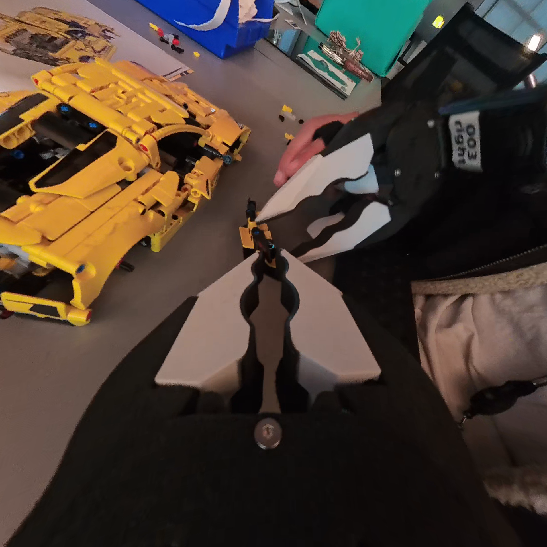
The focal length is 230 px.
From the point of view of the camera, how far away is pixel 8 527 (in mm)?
92

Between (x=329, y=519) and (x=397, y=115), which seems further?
(x=397, y=115)

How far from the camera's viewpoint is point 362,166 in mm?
171

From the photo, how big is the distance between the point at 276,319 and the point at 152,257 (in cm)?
11.0

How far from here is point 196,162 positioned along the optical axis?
0.189 m

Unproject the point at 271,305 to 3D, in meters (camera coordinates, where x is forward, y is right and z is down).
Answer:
(0.198, -0.001, 0.028)

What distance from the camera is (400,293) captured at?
0.250 metres

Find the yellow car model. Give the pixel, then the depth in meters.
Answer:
(103, 183), 0.127 meters

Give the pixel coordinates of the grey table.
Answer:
(89, 385)

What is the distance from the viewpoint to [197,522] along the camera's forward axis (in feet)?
0.126

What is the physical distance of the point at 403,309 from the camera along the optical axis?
0.239 meters

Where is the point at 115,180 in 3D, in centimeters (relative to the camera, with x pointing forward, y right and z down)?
(13.2, -9.1, -5.3)

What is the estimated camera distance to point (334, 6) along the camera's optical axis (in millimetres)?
976

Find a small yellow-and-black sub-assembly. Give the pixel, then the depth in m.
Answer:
(257,234), 0.157 m

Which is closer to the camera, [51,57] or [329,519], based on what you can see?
[329,519]

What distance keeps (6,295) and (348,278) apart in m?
0.236

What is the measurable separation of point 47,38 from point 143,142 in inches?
9.70

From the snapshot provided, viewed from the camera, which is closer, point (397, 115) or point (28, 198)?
point (28, 198)

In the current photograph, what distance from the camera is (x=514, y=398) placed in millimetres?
202
